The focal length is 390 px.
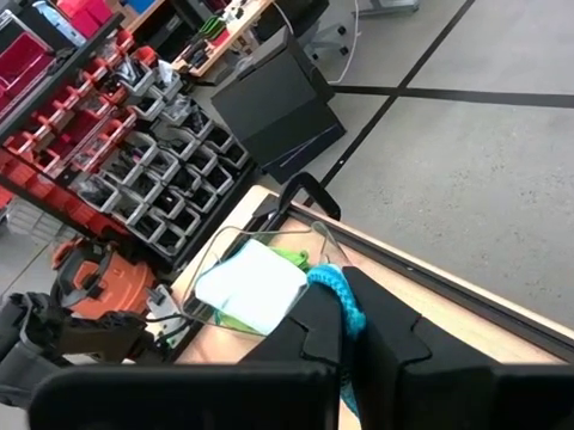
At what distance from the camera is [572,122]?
148.0 centimetres

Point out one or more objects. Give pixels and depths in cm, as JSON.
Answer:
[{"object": "table", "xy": [401, 270], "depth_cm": 53.1}]

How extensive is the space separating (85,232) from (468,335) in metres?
2.498

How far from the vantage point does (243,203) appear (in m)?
0.890

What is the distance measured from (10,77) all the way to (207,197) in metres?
2.552

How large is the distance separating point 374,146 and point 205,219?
3.872 ft

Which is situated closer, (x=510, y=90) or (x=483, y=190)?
(x=483, y=190)

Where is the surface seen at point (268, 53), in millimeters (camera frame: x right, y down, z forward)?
(-95, -844, 2016)

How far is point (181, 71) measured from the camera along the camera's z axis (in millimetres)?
2315

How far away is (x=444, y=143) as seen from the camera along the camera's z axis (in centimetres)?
182.1

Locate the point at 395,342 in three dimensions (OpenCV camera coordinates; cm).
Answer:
(1.8, 2.1, 6.3)

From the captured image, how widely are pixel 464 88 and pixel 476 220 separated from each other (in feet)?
2.814

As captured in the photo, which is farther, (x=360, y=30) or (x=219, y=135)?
(x=360, y=30)

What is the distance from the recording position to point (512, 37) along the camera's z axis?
1.984 metres

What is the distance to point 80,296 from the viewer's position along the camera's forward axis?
2.228 metres

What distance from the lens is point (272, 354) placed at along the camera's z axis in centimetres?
6.0

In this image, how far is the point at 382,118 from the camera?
2.238 metres

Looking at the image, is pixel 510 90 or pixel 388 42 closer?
pixel 510 90
